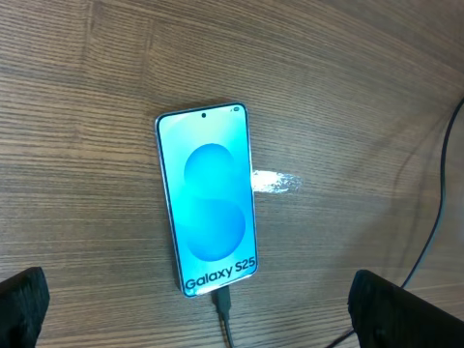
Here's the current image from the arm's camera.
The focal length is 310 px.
To be level with the phone at x=201, y=134, the gripper must still advance 14.0 cm.
